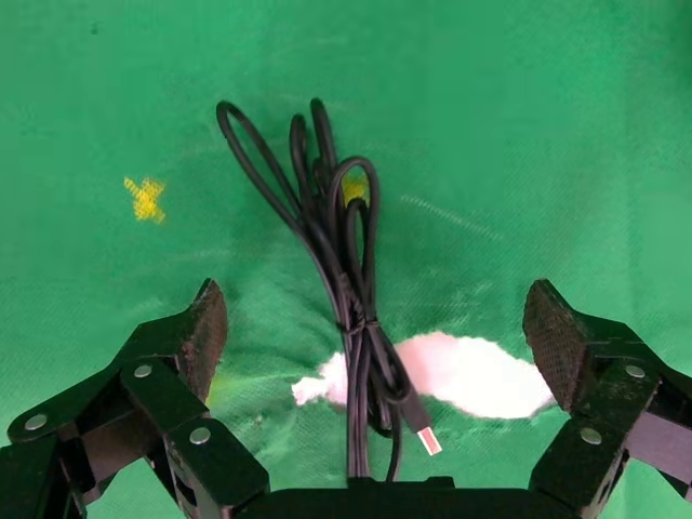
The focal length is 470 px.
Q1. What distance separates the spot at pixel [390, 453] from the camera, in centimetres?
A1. approximately 17.6 cm

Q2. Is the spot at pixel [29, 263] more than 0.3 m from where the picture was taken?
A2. no

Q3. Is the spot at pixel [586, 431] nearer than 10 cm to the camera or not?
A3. yes

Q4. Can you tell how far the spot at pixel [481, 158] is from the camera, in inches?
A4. approximately 6.3 in

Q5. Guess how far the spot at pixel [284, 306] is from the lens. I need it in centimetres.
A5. approximately 16.6 cm

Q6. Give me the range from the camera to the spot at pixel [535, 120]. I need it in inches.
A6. approximately 6.3 in

